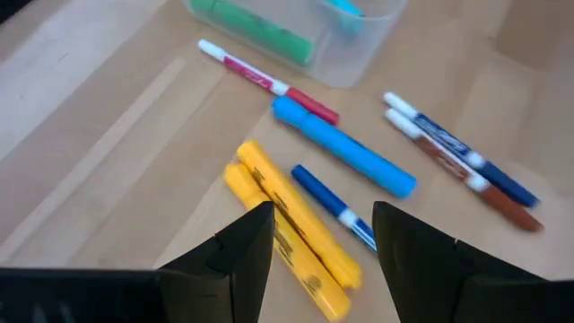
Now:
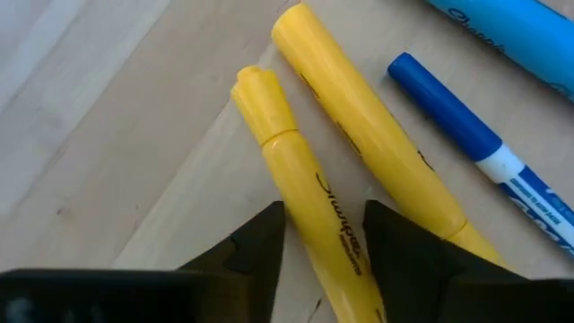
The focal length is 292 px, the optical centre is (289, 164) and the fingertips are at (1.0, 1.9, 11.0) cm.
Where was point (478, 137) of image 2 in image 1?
[336, 205]
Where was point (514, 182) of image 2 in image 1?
[354, 227]
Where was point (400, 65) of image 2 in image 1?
[297, 170]
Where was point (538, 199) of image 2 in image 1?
[365, 235]
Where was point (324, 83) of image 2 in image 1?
[265, 175]
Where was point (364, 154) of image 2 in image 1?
[289, 211]
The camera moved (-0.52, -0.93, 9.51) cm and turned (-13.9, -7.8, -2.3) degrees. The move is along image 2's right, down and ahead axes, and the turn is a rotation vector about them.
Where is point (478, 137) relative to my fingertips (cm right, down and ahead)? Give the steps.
In image 1: (336, 205)
Lens distortion: small
Corrected for the turn = (336, 205) rotated by (13.9, 7.8, 2.3) degrees = (377, 137)
Disparity in x = 377 - 478 = -101 px
Pixels from centre = 377 - 289 = 88 px
Depth = (focal length * move right - pixels from centre * move ahead) / disparity = (292 * (-0.52) - 88 * 9.51) / (-101) = (-151.84 - 836.88) / (-101) = -988.72 / (-101) = 9.8 cm
Right of the camera = (x - centre x) * depth / focal length = (478 - 289) * 9.8 / 292 = 6.3 cm
Down from the camera = (y - centre y) * depth / focal length = (137 - 164) * 9.8 / 292 = -0.9 cm
Offset = (right, down, depth) - fingertips = (6.3, -0.9, 9.8) - (1.0, 1.9, 11.0) = (5.3, -2.8, -1.2) cm
Would the fingertips close on that exact spot? no
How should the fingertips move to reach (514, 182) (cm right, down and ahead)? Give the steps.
In image 1: (354, 227)
Lens distortion: small
Corrected for the turn = (354, 227) rotated by (13.9, 7.8, 2.3) degrees = (394, 160)
Disparity in x = 394 - 514 = -120 px
Pixels from centre = 394 - 289 = 105 px
Depth = (focal length * move right - pixels from centre * move ahead) / disparity = (292 * (-0.52) - 105 * 9.51) / (-120) = (-151.84 - 998.55) / (-120) = -1150.39 / (-120) = 9.6 cm
Right of the camera = (x - centre x) * depth / focal length = (514 - 289) * 9.6 / 292 = 7.4 cm
Down from the camera = (y - centre y) * depth / focal length = (182 - 164) * 9.6 / 292 = 0.6 cm
Offset = (right, down, depth) - fingertips = (7.4, 0.6, 9.6) - (1.0, 1.9, 11.0) = (6.4, -1.3, -1.4) cm
Would the fingertips close on that exact spot? no
